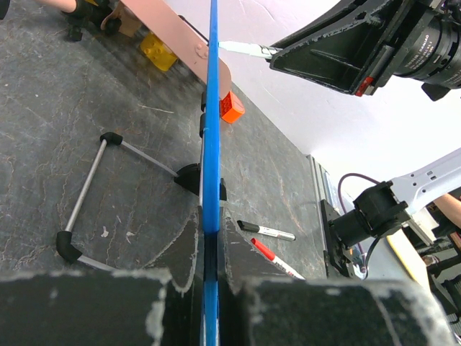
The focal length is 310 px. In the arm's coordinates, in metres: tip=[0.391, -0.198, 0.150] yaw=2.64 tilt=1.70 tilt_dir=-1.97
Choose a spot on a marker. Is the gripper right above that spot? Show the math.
Marker: at (259, 228)
Going straight down, the gripper lands at: (88, 316)
Error right in the image ~ 0.199 m
Error up in the image ~ 0.183 m
Image right, in the arm's axes = (cos(yaw), sin(yaw)) = (cos(2.64), sin(2.64)) = (-0.877, 0.481)
Image up, in the arm's axes = (-sin(yaw), cos(yaw)) = (-0.481, -0.877)
Move = error right * image right + error up * image up = 0.199 * (-0.877, 0.481) + 0.183 * (-0.481, -0.877) = (-0.263, -0.065) m
Goal = tip + move = (0.391, -0.198) + (-0.263, -0.065) = (0.128, -0.263) m
Distance to move = sqrt((-0.263)**2 + (-0.065)**2) = 0.271 m
Lined up (within 0.02 m)? 0.271 >= 0.02, so no
